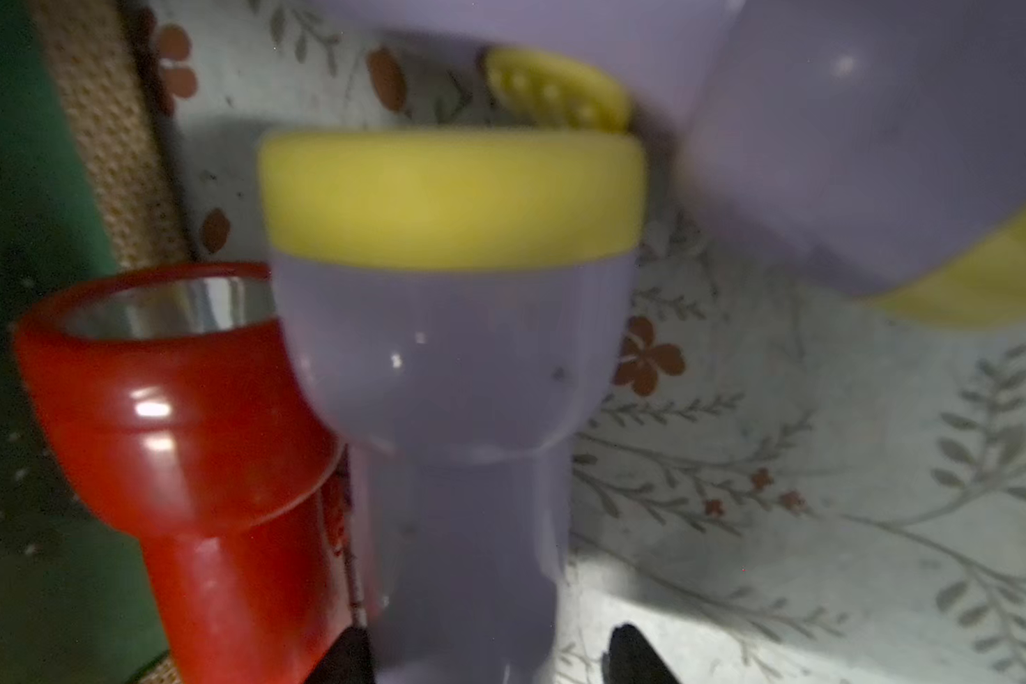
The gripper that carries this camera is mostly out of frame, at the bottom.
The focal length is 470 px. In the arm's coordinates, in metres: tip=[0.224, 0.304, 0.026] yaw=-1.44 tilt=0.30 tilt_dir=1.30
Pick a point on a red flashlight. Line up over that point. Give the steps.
Red flashlight: at (211, 437)
Where the gripper would land: (499, 652)
Error right in the picture ≈ -0.035 m
Error up in the picture ≈ 0.052 m
Picture right, in the arm's axes = (cos(yaw), sin(yaw)) = (cos(-1.44), sin(-1.44)) = (0.130, -0.991)
Picture up, in the arm's axes = (-sin(yaw), cos(yaw)) = (0.991, 0.130)
Move = error right × picture right + error up × picture up = -0.035 × (0.130, -0.991) + 0.052 × (0.991, 0.130) = (0.047, 0.041) m
Goal = tip + move = (0.224, 0.304) + (0.047, 0.041) = (0.271, 0.345) m
Length of the move = √(0.047² + 0.041²) = 0.062 m
Lined up to begin with (within 0.02 m)? 0.062 ≥ 0.02, so no
